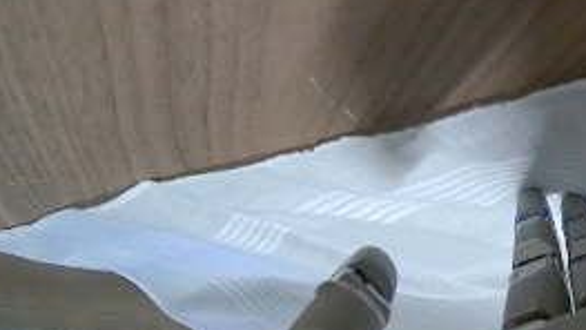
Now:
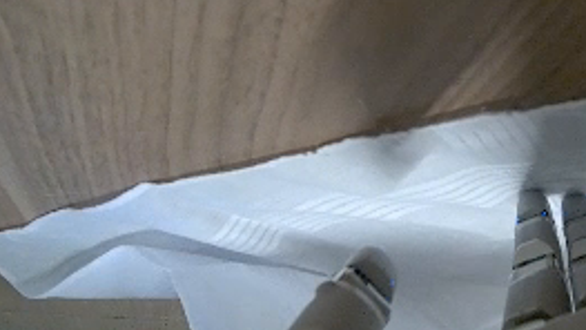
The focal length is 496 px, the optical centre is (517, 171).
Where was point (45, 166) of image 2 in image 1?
[2, 151]
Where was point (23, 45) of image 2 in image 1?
out of view
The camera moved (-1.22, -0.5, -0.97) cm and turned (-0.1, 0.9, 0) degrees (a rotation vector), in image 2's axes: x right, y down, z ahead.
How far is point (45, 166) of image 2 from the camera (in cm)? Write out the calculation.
In image 1: (2, 151)
Lens distortion: small
Corrected for the turn = (2, 151) rotated by (0.1, -0.9, 0) degrees = (-14, 150)
Disparity in x = -14 − 45 = -59 px
Pixels from centre = -14 − 517 = -531 px
Depth = (focal length × move right − pixels from centre × move ahead) / disparity = (496 × (-1.22) − (-531) × (-0.97)) / (-59) = (-605.12 − 515.07) / (-59) = -1120.19 / (-59) = 19.0 cm
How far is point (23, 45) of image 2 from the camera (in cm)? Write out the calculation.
In image 1: out of view, so can't triangulate
Estimated depth ≈ 12.3 cm
